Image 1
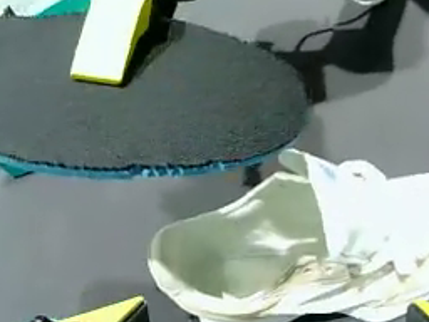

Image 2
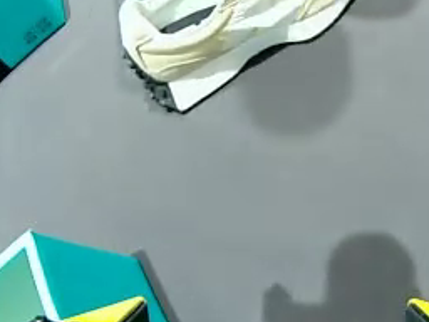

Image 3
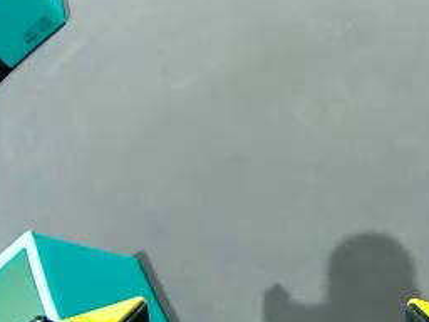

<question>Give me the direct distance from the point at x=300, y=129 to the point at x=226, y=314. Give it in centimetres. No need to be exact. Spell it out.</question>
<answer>eighteen centimetres</answer>
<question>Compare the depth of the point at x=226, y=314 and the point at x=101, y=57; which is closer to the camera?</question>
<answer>the point at x=226, y=314</answer>
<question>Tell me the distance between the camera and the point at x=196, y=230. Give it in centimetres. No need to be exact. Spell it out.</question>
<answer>thirty-two centimetres</answer>
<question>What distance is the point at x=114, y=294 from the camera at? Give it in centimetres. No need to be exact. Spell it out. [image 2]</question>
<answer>twenty-six centimetres</answer>
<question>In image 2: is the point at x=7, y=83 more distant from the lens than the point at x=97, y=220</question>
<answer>yes</answer>
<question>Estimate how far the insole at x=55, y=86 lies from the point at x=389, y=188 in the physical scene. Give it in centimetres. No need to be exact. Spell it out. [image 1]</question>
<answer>twenty-two centimetres</answer>
